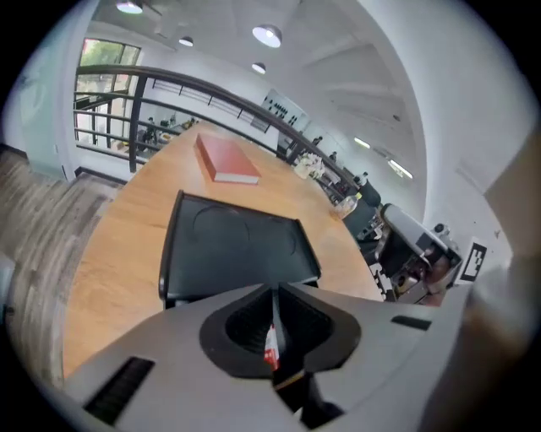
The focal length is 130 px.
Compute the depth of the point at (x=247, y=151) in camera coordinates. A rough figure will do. The camera is 618mm from the point at (x=247, y=151).
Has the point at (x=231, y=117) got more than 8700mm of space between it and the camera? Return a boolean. false
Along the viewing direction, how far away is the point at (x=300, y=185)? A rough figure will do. The camera is 750mm from the point at (x=300, y=185).
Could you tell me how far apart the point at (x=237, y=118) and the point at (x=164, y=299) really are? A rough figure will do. Around 7083mm, point to point.
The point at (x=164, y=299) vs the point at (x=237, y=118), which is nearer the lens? The point at (x=164, y=299).
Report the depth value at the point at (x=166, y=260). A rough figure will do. The camera is 102mm from the point at (x=166, y=260).
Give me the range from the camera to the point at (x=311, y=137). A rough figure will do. I'd estimate 6015mm.
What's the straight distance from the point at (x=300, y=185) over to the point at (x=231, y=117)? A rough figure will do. They're about 6436mm apart.
